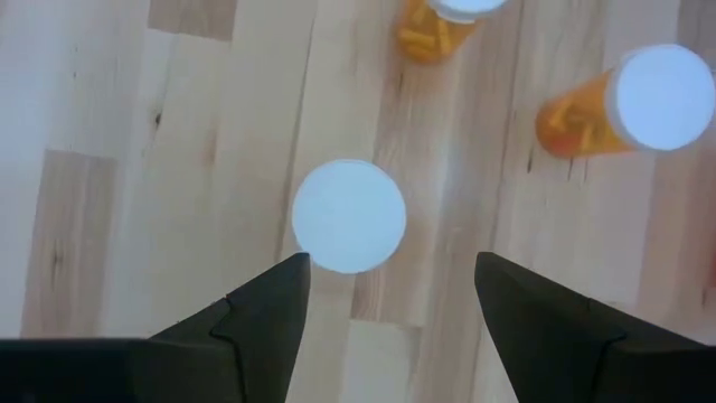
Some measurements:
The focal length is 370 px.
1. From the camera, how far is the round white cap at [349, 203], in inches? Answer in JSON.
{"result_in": 5.6}
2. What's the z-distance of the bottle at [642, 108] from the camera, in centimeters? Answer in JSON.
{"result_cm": 15.1}
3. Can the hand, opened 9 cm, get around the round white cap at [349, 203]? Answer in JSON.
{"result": true}
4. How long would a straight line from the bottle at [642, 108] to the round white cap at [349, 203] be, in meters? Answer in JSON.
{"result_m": 0.129}
